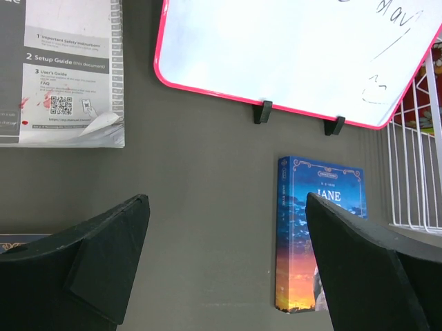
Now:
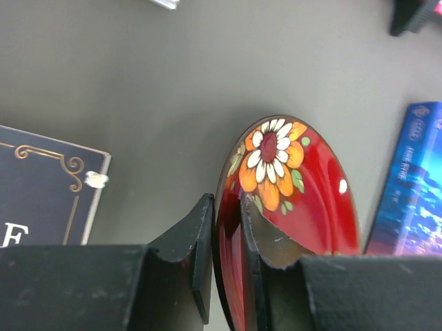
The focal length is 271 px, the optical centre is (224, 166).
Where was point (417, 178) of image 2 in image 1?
[290, 203]
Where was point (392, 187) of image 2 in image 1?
[280, 211]
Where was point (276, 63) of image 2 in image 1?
[188, 159]
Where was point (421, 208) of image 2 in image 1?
[299, 220]
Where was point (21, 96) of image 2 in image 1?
[50, 214]
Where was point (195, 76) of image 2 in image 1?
[143, 179]
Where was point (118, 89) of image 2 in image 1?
[101, 197]
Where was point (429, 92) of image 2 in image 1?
[290, 148]
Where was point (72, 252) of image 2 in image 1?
on the gripper
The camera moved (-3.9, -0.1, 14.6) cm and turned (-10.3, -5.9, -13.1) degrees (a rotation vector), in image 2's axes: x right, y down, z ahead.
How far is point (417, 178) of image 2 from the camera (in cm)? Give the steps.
Same point in image 1: (290, 203)
Lens distortion: small
With the camera's turn undone = (290, 203) rotated by (10.3, 5.9, 13.1) degrees = (314, 172)
Disparity in x = 314 - 417 = -103 px
Pixels from centre = 314 - 224 = 90 px
Depth = (focal length · move right - pixels from centre · move ahead) / disparity = (271 · (-3.9) - 90 · 14.6) / (-103) = (-1056.9 - 1314) / (-103) = -2370.9 / (-103) = 23.0 cm
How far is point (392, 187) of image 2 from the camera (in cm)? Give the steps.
Same point in image 1: (280, 211)
Lens distortion: small
With the camera's turn undone = (280, 211) rotated by (10.3, 5.9, 13.1) degrees = (302, 178)
Disparity in x = 302 - 392 = -90 px
Pixels from centre = 302 - 224 = 78 px
Depth = (focal length · move right - pixels from centre · move ahead) / disparity = (271 · (-3.9) - 78 · 14.6) / (-90) = (-1056.9 - 1138.8) / (-90) = -2195.7 / (-90) = 24.4 cm
